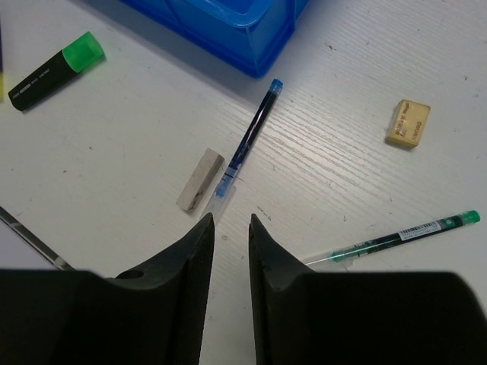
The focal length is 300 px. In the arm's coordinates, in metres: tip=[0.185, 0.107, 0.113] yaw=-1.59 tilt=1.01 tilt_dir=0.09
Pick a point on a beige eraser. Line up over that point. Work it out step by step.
Beige eraser: pixel (210, 163)
Going straight down, the gripper lands at: (257, 221)
Offset right in the image: about -0.036 m
Offset up in the image: about 0.046 m
Image right, in the arm's axes = (cos(yaw), sin(yaw)) = (cos(-1.59), sin(-1.59)) = (-0.019, -1.000)
Image up, in the arm's axes = (-sin(yaw), cos(yaw)) = (1.000, -0.019)
Move = offset right * image right + offset up * image up = -0.036 * (-0.019, -1.000) + 0.046 * (1.000, -0.019) = (0.047, 0.035) m
New position = tip + move = (0.185, 0.107) + (0.047, 0.035) = (0.232, 0.142) m
Length of the move = sqrt(0.047^2 + 0.035^2) = 0.059 m
Already lined up (within 0.02 m)? 0.059 >= 0.02, so no
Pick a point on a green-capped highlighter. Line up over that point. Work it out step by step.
Green-capped highlighter: pixel (84, 52)
Going straight down, the gripper lands at: (257, 221)
Offset right in the image: about -0.164 m
Offset up in the image: about 0.157 m
Image right, in the arm's axes = (cos(yaw), sin(yaw)) = (cos(-1.59), sin(-1.59)) = (-0.019, -1.000)
Image up, in the arm's axes = (-sin(yaw), cos(yaw)) = (1.000, -0.019)
Move = offset right * image right + offset up * image up = -0.164 * (-0.019, -1.000) + 0.157 * (1.000, -0.019) = (0.160, 0.161) m
New position = tip + move = (0.185, 0.107) + (0.160, 0.161) = (0.345, 0.268) m
Length of the move = sqrt(0.160^2 + 0.161^2) = 0.227 m
Already lined up (within 0.02 m)? 0.227 >= 0.02, so no
